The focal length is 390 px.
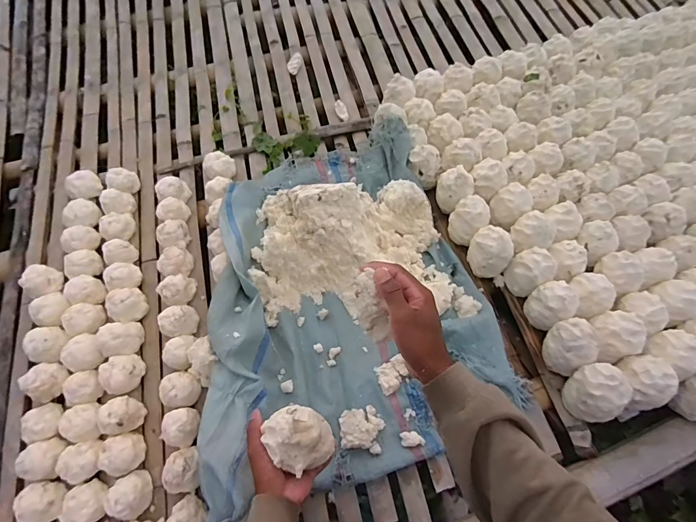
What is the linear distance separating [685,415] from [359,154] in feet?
2.901

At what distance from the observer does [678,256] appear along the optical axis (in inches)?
33.59

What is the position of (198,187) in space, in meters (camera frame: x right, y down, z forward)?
(-0.388, -0.190, 1.011)

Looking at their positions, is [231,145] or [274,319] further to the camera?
[231,145]

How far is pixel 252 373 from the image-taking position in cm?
72.1

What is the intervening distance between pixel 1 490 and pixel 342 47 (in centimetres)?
137.7

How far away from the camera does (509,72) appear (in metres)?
1.140

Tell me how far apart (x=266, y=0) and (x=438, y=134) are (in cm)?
85.2

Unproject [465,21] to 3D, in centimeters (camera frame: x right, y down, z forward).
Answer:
(40.3, -82.1, 134.0)

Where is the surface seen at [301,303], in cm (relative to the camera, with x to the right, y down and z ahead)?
(-10.4, 9.4, 86.6)

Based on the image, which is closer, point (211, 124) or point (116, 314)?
point (116, 314)

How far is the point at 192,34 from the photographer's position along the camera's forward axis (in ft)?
4.221

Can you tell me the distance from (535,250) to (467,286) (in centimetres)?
16.0

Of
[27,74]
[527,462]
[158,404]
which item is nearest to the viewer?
[527,462]

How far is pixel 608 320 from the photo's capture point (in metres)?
0.757

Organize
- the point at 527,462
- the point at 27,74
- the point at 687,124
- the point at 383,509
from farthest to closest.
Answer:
1. the point at 27,74
2. the point at 687,124
3. the point at 383,509
4. the point at 527,462

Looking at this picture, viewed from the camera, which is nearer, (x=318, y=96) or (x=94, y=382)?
(x=94, y=382)

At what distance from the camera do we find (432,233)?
91.6 centimetres

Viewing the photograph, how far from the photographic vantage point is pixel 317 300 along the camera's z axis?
2.842ft

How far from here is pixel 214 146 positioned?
1.068m

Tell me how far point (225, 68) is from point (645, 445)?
140.2 centimetres

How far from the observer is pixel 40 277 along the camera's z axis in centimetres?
82.9

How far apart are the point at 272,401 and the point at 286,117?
0.779 m
